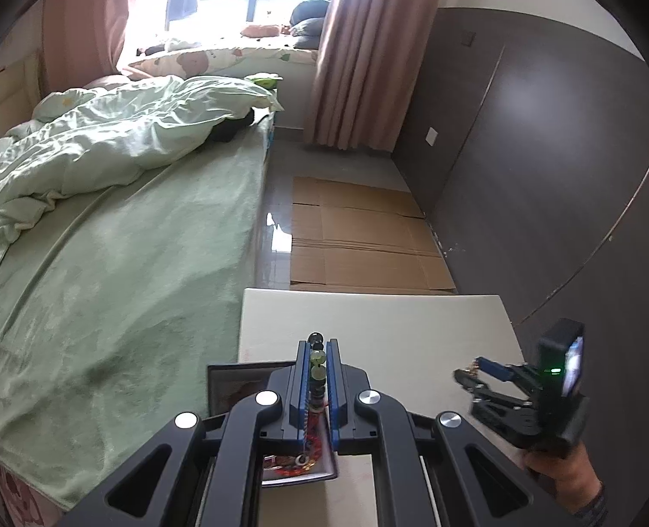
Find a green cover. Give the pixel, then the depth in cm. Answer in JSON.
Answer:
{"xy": [104, 251], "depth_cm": 32.6}

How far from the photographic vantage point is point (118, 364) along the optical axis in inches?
9.01

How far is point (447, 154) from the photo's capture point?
1108 millimetres

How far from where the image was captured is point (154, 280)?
315 millimetres

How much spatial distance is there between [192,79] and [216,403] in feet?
3.52

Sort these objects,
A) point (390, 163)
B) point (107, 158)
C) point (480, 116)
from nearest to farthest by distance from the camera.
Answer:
1. point (107, 158)
2. point (480, 116)
3. point (390, 163)

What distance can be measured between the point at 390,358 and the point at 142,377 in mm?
307

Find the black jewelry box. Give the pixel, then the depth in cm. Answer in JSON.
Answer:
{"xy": [233, 386], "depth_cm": 22.3}

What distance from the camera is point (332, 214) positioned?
3.935 feet

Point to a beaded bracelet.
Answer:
(318, 365)

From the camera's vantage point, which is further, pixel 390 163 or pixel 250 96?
pixel 390 163

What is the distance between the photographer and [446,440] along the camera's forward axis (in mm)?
56

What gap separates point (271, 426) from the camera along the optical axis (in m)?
0.07

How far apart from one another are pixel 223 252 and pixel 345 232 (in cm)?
80.3

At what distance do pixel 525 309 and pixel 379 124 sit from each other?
134.4cm

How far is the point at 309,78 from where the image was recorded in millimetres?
1308

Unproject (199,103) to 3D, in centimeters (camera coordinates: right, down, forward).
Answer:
(-32.6, -43.2, 55.3)

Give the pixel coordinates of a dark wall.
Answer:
[554, 179]

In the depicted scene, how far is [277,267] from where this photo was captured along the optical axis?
0.95m

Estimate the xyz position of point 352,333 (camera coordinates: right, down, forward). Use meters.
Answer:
(0.036, 0.089, 0.329)

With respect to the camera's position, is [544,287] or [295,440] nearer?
[295,440]
